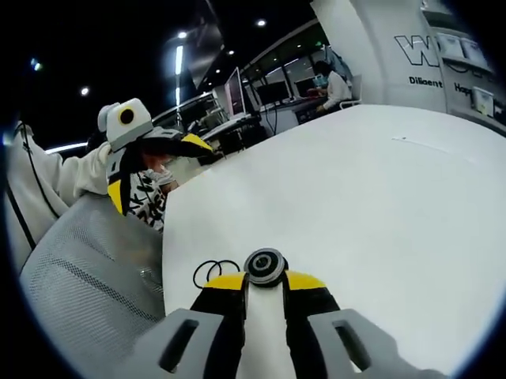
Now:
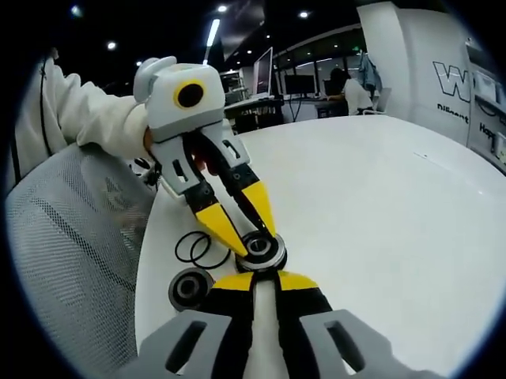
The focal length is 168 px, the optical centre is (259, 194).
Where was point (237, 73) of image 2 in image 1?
[211, 94]
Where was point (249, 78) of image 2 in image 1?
[223, 98]
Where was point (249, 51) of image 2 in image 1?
[217, 71]
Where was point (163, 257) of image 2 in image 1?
[183, 288]
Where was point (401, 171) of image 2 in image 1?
[382, 160]
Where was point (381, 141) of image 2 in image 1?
[359, 134]
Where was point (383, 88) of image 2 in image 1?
[354, 77]
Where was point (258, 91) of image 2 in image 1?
[234, 112]
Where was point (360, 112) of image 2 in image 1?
[337, 106]
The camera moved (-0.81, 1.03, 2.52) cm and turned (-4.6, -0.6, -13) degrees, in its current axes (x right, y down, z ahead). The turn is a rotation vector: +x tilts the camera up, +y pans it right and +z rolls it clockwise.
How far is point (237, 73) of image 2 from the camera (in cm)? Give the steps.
Same point in image 1: (211, 94)
Lens distortion: too large to triangulate
Depth by eye ≈ 380.3 cm
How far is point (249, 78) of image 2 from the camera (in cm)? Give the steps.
Same point in image 1: (223, 98)
Lens distortion: too large to triangulate
Depth by eye ≈ 388.6 cm
